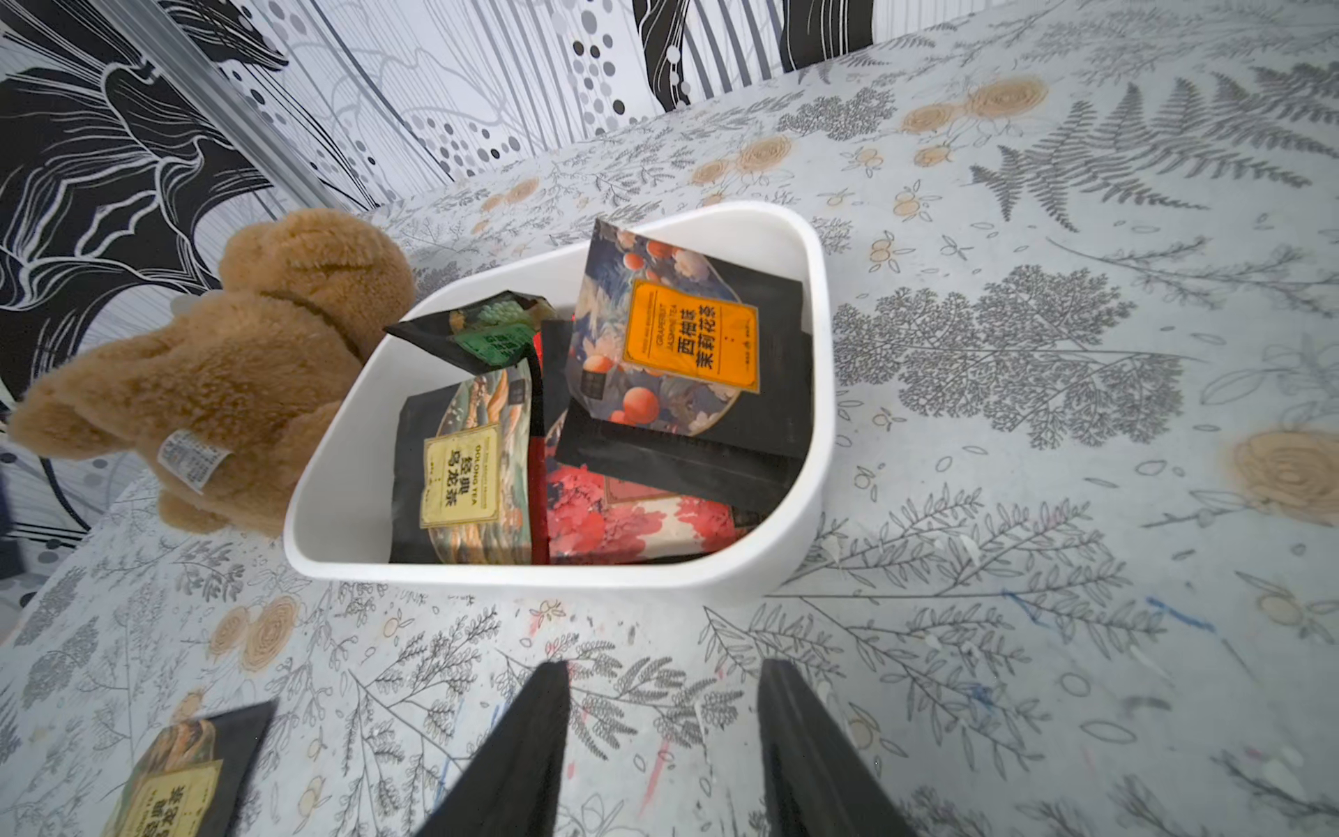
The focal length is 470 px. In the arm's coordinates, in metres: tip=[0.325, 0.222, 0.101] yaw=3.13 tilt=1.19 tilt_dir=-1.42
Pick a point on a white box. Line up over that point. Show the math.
White box: at (337, 527)
Going straight down, the gripper lands at: (762, 745)
Offset right in the picture ≈ -0.183 m
Offset up in the picture ≈ 0.084 m
Picture right, in the arm's axes = (cos(yaw), sin(yaw)) = (cos(3.13), sin(3.13)) = (-1.000, 0.012)
Picture up, in the arm's axes = (-sin(yaw), cos(yaw)) = (-0.012, -1.000)
Move = offset right × picture right + offset up × picture up = -0.183 × (-1.000, 0.012) + 0.084 × (-0.012, -1.000) = (0.182, -0.086) m
Goal = tip + move = (0.325, 0.222) + (0.182, -0.086) = (0.507, 0.136) m
Length of the move = √(0.182² + (-0.086)²) = 0.201 m
Already lined up (within 0.02 m)? 0.201 ≥ 0.02, so no
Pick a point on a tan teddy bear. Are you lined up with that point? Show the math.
Tan teddy bear: at (220, 393)
Going straight down, the gripper lands at: (762, 745)
Offset right in the picture ≈ -0.244 m
Offset up in the picture ≈ 0.143 m
Picture right, in the arm's axes = (cos(yaw), sin(yaw)) = (cos(3.13), sin(3.13)) = (-1.000, 0.012)
Picture up, in the arm's axes = (-sin(yaw), cos(yaw)) = (-0.012, -1.000)
Move = offset right × picture right + offset up × picture up = -0.244 × (-1.000, 0.012) + 0.143 × (-0.012, -1.000) = (0.242, -0.146) m
Goal = tip + move = (0.325, 0.222) + (0.242, -0.146) = (0.567, 0.076) m
Length of the move = √(0.242² + (-0.146)²) = 0.283 m
Lined up (within 0.02 m)? 0.283 ≥ 0.02, so no
